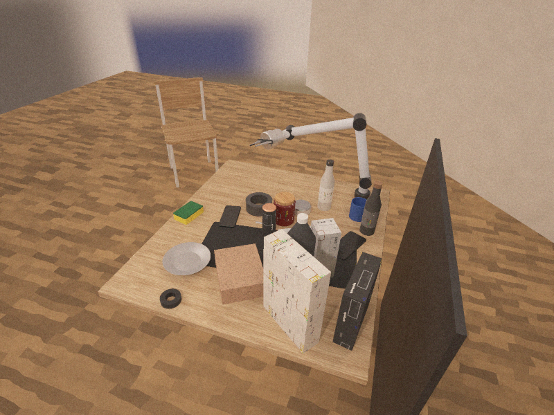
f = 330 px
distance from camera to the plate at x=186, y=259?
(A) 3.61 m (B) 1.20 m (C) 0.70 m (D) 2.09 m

B

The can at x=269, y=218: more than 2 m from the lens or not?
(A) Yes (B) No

B

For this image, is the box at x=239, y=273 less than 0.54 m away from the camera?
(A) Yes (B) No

B

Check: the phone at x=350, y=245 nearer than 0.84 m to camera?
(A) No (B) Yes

A

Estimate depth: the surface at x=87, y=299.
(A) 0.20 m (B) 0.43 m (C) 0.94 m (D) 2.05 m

D

